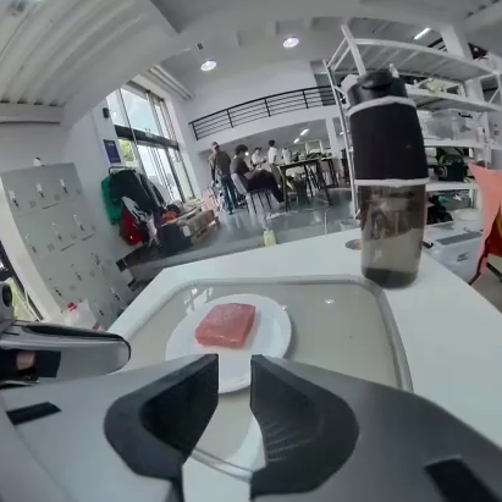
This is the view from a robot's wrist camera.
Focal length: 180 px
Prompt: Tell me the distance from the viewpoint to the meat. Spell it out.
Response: two hundred nine millimetres

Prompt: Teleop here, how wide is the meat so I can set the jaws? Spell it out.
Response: sixty-four millimetres

